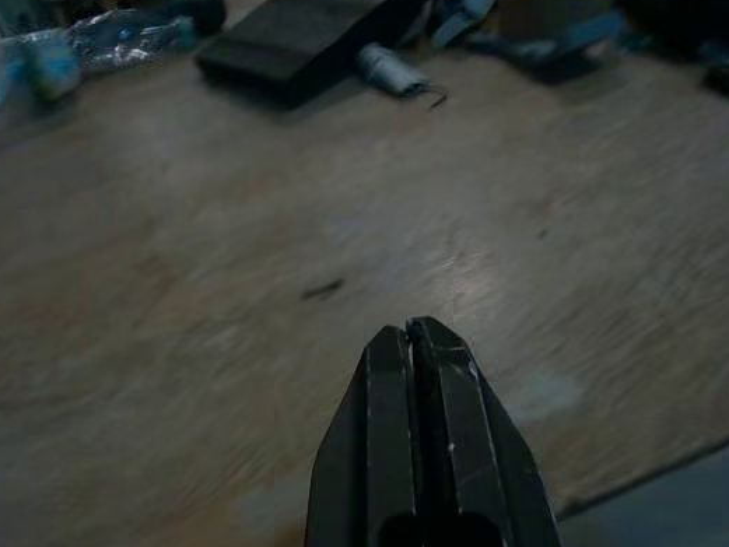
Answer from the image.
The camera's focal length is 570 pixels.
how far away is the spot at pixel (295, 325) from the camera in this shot 24.0 centimetres
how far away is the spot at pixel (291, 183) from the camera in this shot 32.6 centimetres
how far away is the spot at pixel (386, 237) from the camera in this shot 27.2 centimetres
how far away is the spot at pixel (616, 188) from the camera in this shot 27.1 centimetres
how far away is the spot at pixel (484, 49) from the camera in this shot 41.9 centimetres
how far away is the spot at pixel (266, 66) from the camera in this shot 40.9 centimetres
